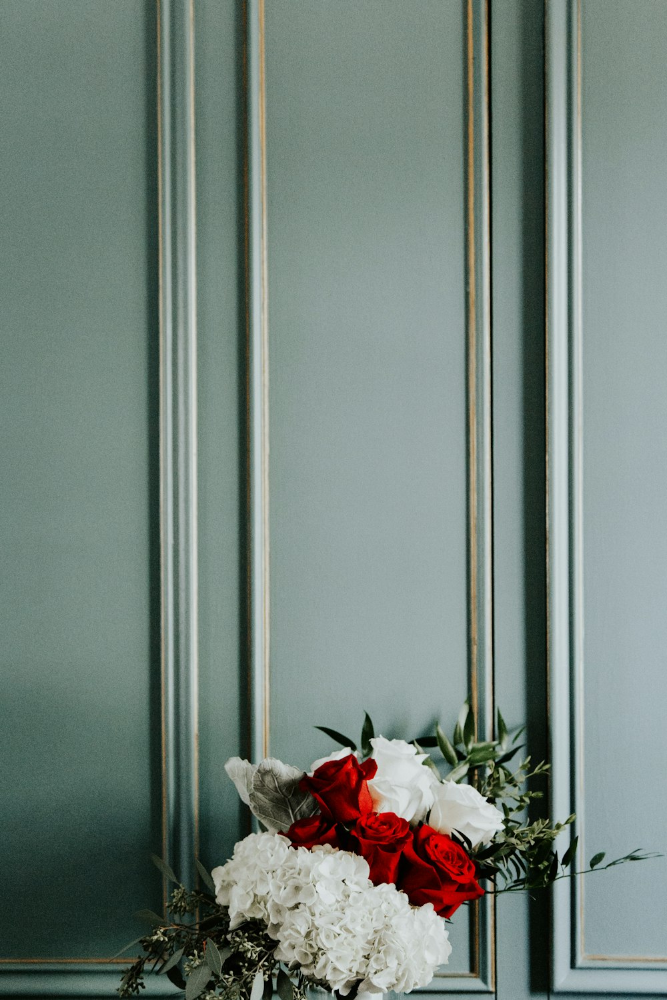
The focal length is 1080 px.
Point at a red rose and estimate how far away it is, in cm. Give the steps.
Pixel: (438, 872)
Edge pixels: (414, 831), (458, 907)
Apparent span = √((458 − 414)² + (907 − 831)²) = 88 px
True span ≈ 6.7 cm
Depth = focal length × true span ÷ apparent span = 1080 × 6.7 ÷ 88 = 82.2 cm
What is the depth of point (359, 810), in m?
0.82
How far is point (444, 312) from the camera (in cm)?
99.8
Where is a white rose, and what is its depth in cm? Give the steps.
Pixel: (401, 780)
Edge pixels: (383, 736), (417, 821)
Apparent span = √((417 − 383)² + (821 − 736)²) = 92 px
True span ≈ 7.3 cm
Depth = focal length × true span ÷ apparent span = 1080 × 7.3 ÷ 92 = 85.7 cm
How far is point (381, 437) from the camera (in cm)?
99.8
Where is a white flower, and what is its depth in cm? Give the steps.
Pixel: (331, 915)
Edge pixels: (223, 865), (435, 967)
Apparent span = √((435 − 223)² + (967 − 865)²) = 235 px
True span ≈ 17.1 cm
Depth = focal length × true span ÷ apparent span = 1080 × 17.1 ÷ 235 = 78.6 cm
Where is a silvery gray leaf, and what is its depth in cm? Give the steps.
Pixel: (279, 795)
Edge pixels: (264, 760), (290, 825)
Apparent span = √((290 − 264)² + (825 − 760)²) = 70 px
True span ≈ 5.5 cm
Depth = focal length × true span ÷ apparent span = 1080 × 5.5 ÷ 70 = 84.9 cm
